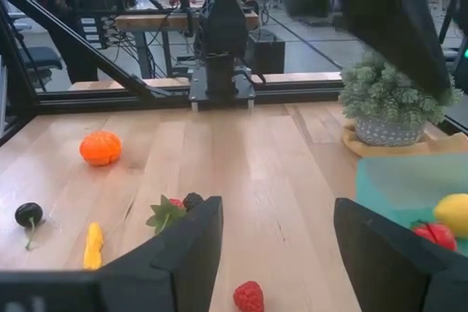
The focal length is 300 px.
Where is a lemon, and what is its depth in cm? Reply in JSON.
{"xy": [462, 211], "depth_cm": 29.2}
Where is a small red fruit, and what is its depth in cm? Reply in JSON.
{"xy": [248, 295], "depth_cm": 23.1}
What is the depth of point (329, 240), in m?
0.30
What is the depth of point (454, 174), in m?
0.32
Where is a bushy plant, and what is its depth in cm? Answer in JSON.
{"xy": [379, 95], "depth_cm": 37.3}
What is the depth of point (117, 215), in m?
0.33
